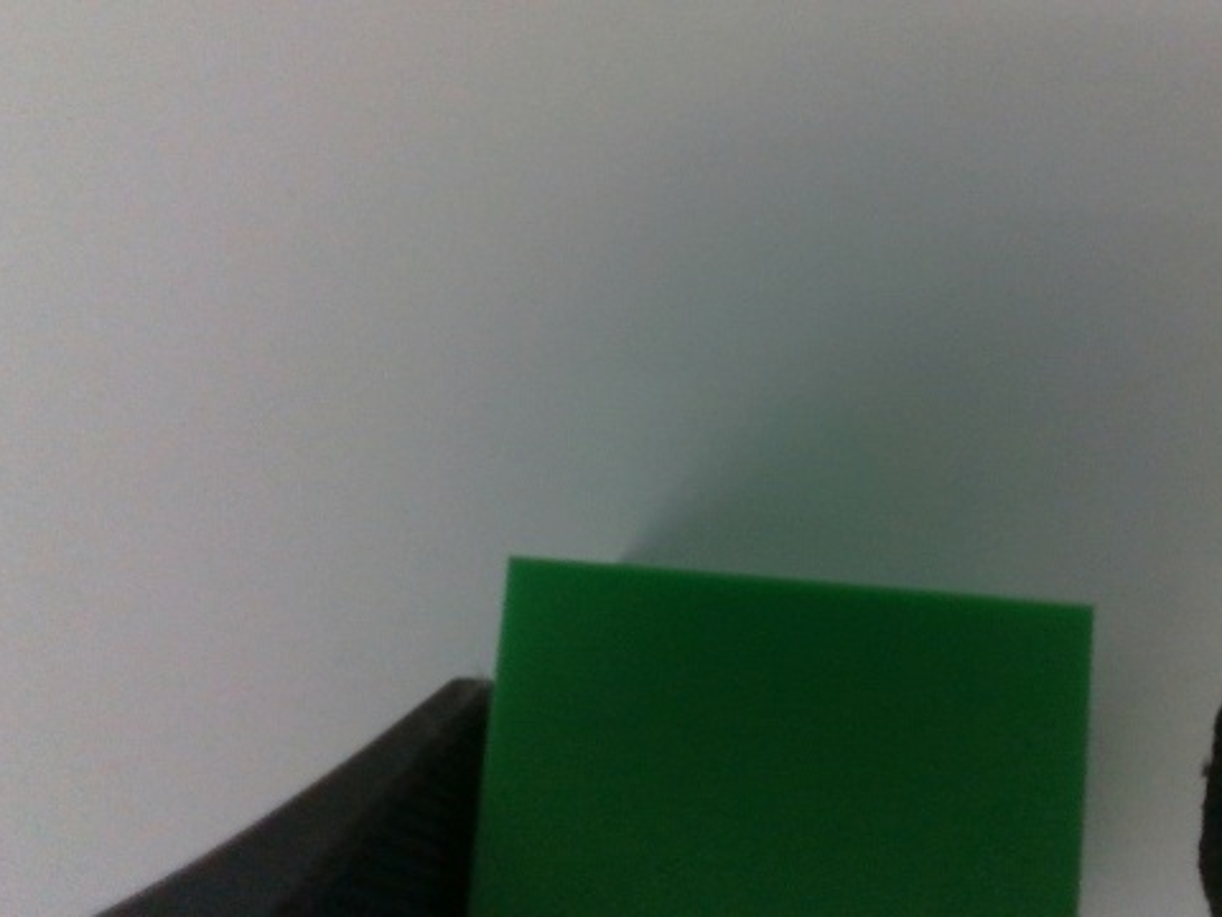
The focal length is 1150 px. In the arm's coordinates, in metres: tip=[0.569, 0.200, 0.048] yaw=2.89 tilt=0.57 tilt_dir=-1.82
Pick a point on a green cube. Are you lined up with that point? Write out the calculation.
Green cube: at (798, 739)
Going straight down, the gripper lands at: (853, 775)
Gap right in the image ~ -0.005 m
Gap up in the image ~ 0.004 m
Image right, in the arm's axes = (cos(yaw), sin(yaw)) = (cos(2.89), sin(2.89)) = (-0.969, 0.249)
Image up, in the arm's axes = (-sin(yaw), cos(yaw)) = (-0.249, -0.969)
Move = gap right * image right + gap up * image up = -0.005 * (-0.969, 0.249) + 0.004 * (-0.249, -0.969) = (0.004, -0.005) m
Target = tip + move = (0.569, 0.200) + (0.004, -0.005) = (0.573, 0.195) m
Length of the move = sqrt(0.004**2 + (-0.005)**2) = 0.006 m
Lined up (within 0.02 m)? 0.006 < 0.02, so yes
